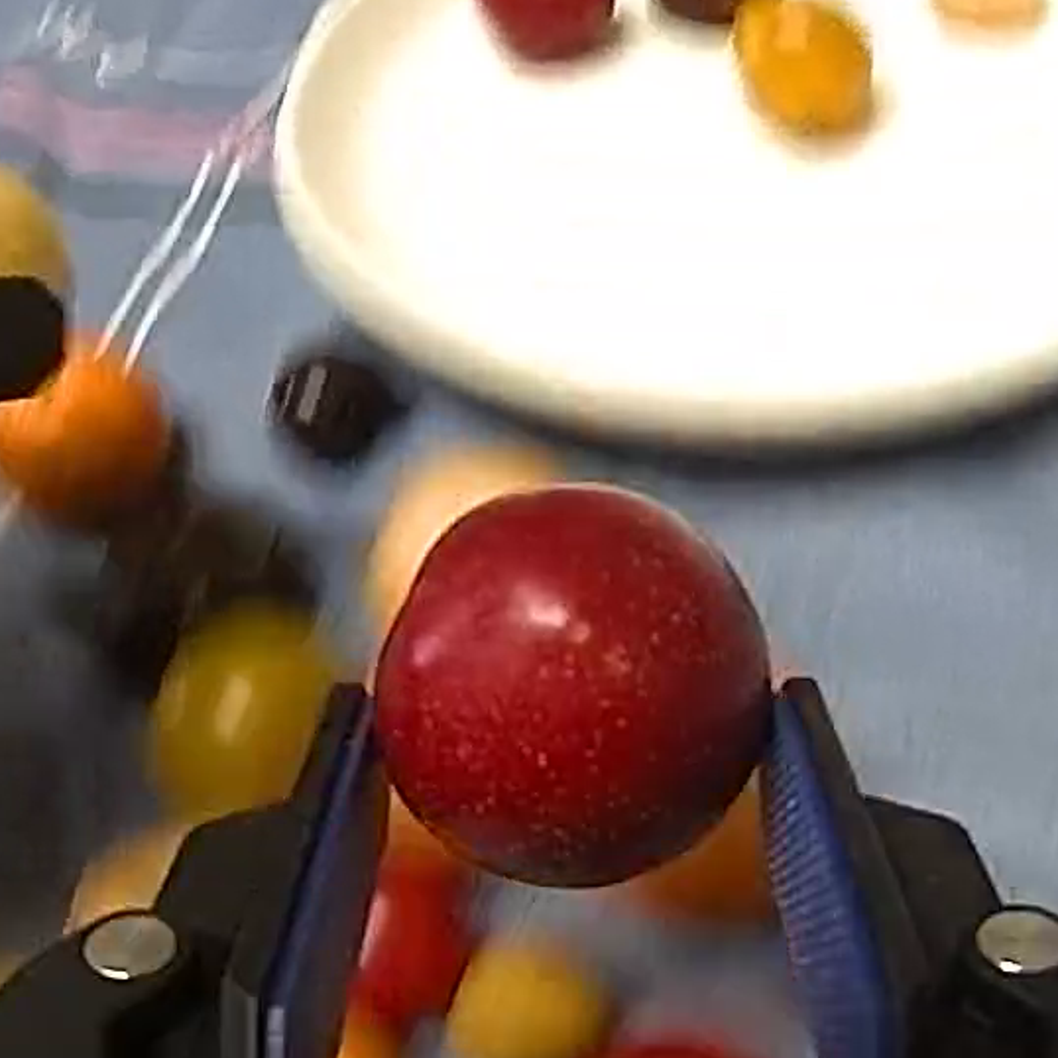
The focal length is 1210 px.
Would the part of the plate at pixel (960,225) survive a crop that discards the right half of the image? no
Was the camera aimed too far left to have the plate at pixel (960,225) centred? yes
